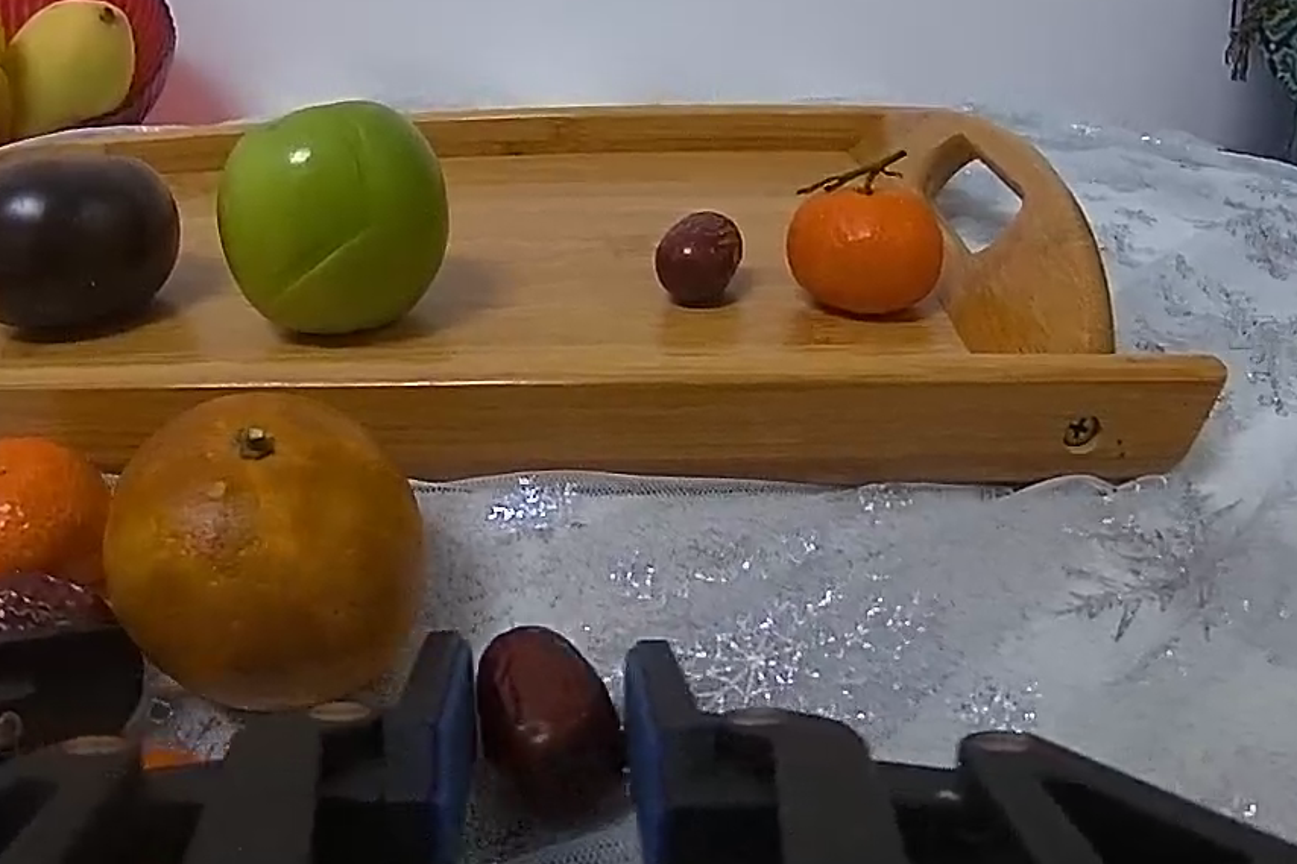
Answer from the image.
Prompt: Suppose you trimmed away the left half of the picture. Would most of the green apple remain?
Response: No

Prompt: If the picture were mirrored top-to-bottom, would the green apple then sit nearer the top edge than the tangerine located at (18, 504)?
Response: No

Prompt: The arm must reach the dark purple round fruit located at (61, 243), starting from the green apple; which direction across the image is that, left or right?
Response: Left

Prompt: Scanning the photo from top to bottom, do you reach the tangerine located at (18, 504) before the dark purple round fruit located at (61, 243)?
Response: No

